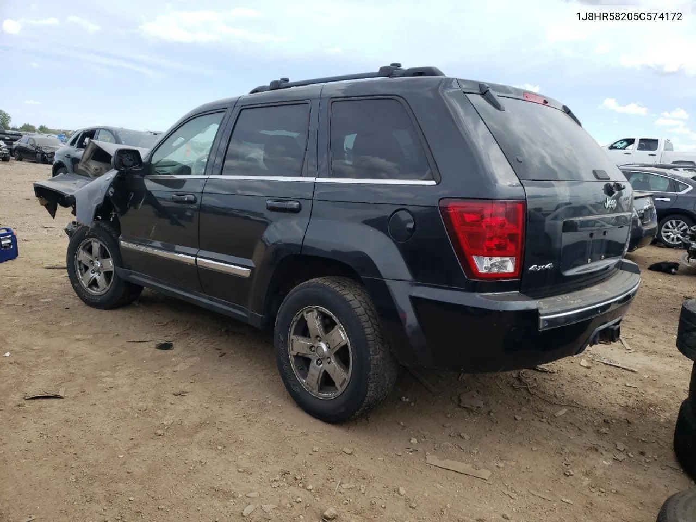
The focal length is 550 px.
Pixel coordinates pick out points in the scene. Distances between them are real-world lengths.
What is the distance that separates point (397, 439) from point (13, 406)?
2287mm

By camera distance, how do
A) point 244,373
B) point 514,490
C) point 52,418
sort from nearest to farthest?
point 514,490
point 52,418
point 244,373

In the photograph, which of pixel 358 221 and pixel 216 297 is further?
pixel 216 297

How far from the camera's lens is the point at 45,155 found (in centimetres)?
2795

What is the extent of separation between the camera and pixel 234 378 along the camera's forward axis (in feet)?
12.4

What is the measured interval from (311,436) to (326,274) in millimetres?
950

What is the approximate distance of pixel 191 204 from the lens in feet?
12.8

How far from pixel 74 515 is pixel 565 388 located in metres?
3.06

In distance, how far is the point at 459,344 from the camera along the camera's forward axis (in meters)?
2.65

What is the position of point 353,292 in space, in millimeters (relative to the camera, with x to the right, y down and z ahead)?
(31, 171, 2988)

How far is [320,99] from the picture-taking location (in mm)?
3312

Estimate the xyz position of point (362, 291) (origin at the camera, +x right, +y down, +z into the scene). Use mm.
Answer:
(79, 169, 3008)

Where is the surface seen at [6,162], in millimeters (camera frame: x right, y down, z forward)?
(-16736, -4833, 26781)

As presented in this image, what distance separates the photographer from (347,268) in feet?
10.2

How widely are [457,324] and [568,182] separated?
971 millimetres

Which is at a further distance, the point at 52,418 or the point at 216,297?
the point at 216,297

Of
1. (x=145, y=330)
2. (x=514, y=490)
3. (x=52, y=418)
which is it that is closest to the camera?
(x=514, y=490)

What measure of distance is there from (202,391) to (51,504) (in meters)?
1.22

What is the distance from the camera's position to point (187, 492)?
2543 mm

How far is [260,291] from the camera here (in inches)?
137

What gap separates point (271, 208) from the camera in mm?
3338

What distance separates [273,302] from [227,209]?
2.28 feet

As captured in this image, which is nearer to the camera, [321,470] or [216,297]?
[321,470]
